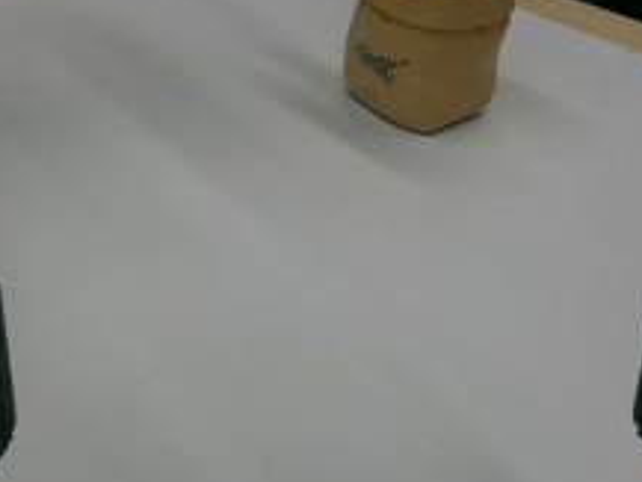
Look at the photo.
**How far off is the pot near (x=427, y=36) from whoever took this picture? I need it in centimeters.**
I'd estimate 31.8 cm.

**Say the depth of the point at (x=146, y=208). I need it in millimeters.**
Approximately 293 mm.

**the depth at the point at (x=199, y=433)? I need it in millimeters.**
Roughly 205 mm from the viewpoint.

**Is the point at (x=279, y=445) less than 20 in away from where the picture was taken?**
Yes.

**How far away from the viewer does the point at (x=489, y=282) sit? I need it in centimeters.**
Close to 26.8 cm.

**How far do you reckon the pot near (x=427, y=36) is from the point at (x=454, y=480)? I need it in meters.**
Around 0.209 m, point to point.

